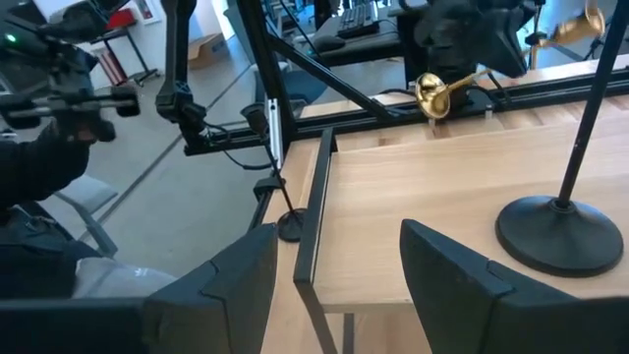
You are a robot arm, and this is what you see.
How far is the fingertip position from the black candle stick holder seen at (x=560, y=236)?
[A] 314 mm
[B] 173 mm
[C] 96 mm
B

